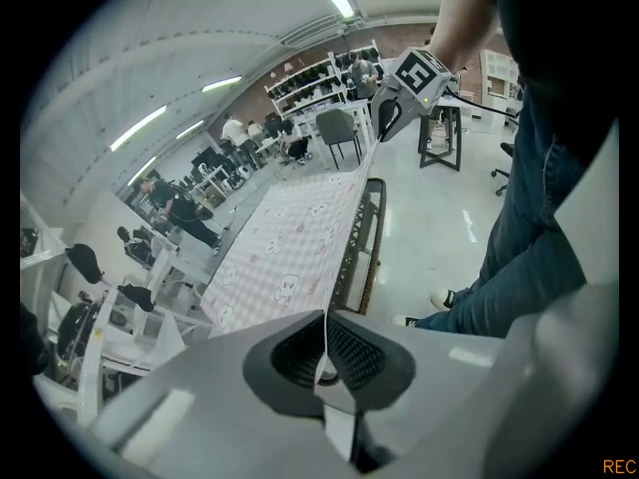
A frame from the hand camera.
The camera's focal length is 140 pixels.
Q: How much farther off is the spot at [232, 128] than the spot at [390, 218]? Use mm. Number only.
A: 1509
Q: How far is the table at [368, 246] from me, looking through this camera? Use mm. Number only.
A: 359
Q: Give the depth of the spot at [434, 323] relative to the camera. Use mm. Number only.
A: 469
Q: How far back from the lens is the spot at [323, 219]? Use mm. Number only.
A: 466
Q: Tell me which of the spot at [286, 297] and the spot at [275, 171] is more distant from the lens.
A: spot at [275, 171]
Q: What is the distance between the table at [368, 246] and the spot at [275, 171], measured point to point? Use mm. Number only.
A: 3077
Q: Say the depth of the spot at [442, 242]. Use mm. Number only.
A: 862
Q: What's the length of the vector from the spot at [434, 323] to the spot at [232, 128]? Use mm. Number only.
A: 4769
